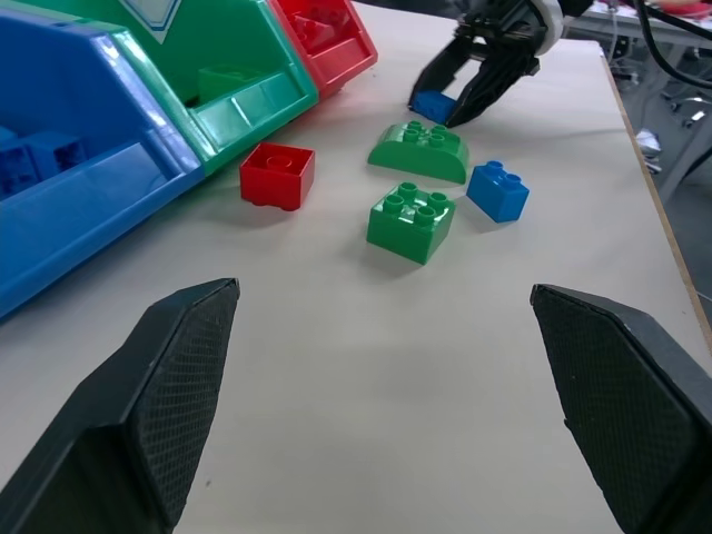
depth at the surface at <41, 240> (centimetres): 14.0
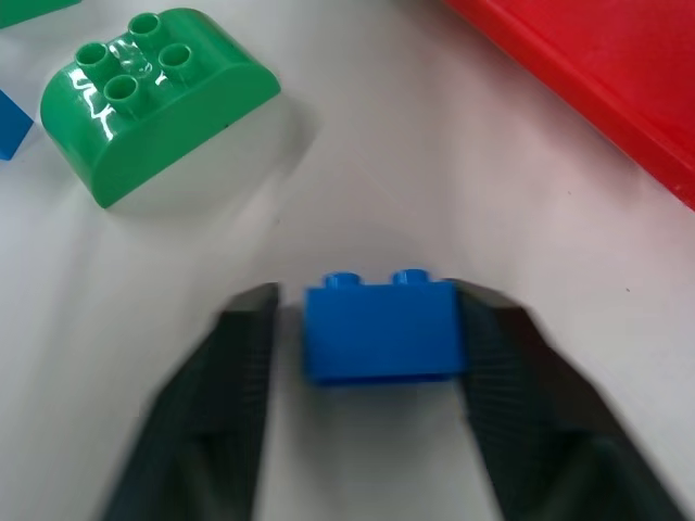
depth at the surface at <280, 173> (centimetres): 12.3
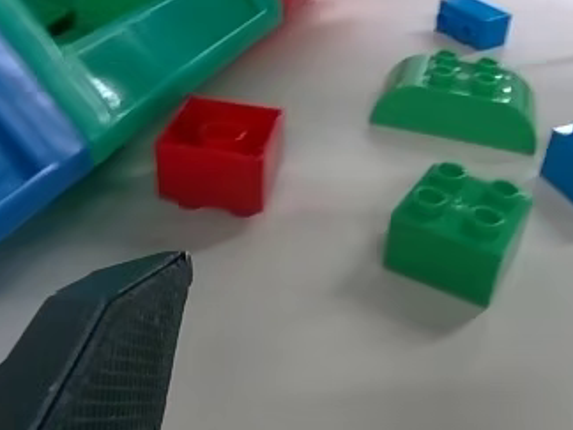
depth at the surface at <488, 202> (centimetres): 19.2
